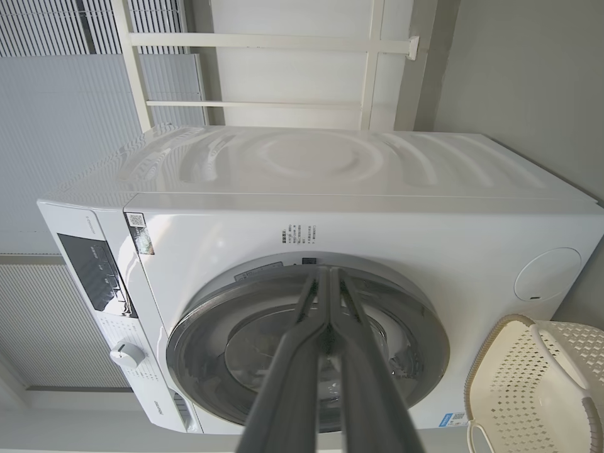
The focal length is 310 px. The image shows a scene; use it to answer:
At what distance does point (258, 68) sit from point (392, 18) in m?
0.45

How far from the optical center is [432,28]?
0.87m

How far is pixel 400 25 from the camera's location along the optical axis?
37.03 inches

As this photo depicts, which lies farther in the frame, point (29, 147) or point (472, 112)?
point (29, 147)

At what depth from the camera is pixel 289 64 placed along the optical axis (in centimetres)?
101.7

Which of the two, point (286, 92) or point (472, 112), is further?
point (286, 92)

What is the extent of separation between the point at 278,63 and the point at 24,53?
825 mm

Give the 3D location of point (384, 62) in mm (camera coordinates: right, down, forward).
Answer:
(283, -566, 1035)

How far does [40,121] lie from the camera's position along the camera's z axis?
3.585 feet

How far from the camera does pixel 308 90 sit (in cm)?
105.9

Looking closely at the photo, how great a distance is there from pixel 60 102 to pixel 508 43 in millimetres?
1354

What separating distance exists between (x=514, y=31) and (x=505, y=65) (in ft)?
0.22

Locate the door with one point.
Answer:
(421, 326)

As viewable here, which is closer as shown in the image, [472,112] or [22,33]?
[472,112]

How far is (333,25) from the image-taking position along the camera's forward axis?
37.24 inches

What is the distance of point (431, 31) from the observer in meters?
0.87

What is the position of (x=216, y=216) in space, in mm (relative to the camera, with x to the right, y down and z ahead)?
(-99, -12, 362)

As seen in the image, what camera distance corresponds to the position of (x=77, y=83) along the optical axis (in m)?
1.03
